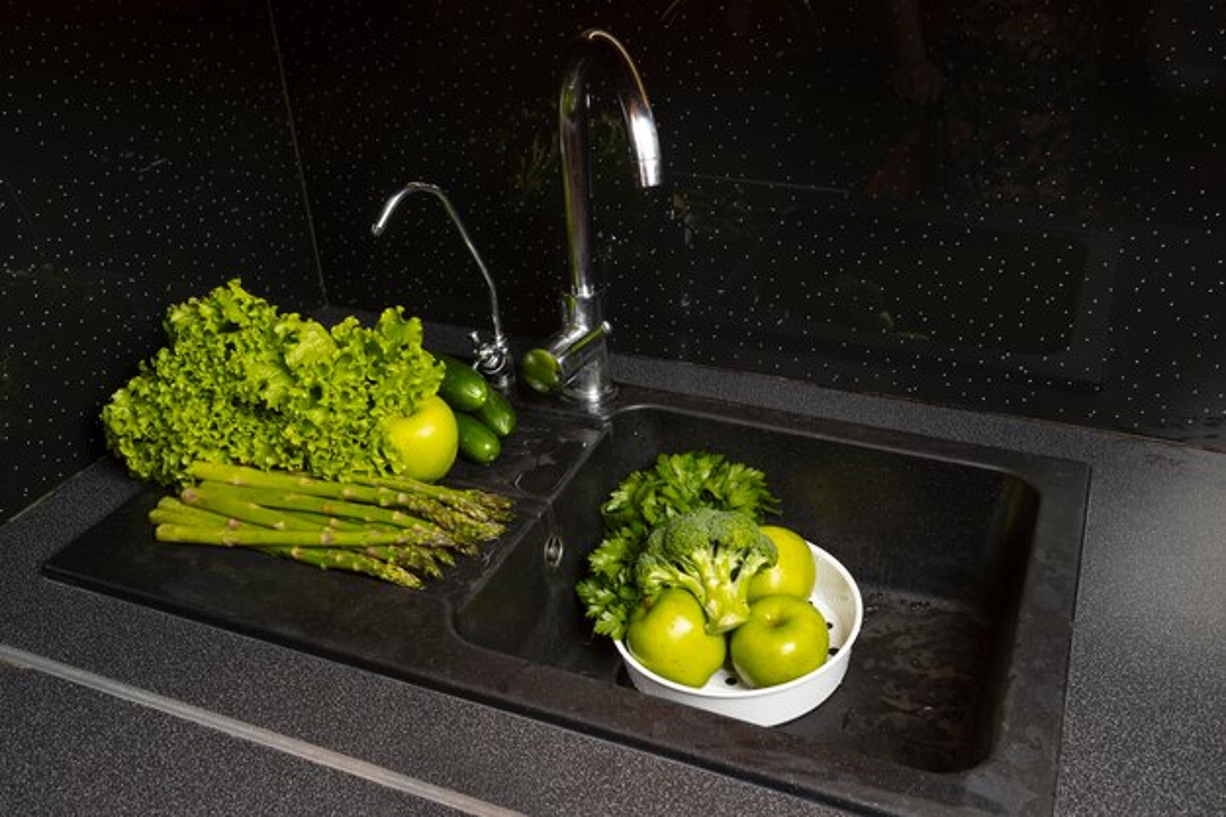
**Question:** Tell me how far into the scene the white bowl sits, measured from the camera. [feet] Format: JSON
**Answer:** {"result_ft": 4.0}

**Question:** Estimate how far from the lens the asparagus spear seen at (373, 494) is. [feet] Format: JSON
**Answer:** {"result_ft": 4.2}

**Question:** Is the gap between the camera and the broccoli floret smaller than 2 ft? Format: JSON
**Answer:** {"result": false}

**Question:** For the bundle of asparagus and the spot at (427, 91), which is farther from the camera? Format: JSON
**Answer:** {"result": "spot at (427, 91)"}

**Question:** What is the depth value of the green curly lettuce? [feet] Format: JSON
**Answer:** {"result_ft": 4.2}

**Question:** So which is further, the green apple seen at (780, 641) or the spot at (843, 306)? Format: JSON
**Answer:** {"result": "spot at (843, 306)"}

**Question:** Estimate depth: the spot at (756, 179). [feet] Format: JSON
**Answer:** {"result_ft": 4.6}

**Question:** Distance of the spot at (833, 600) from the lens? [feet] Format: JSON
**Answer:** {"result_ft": 4.4}

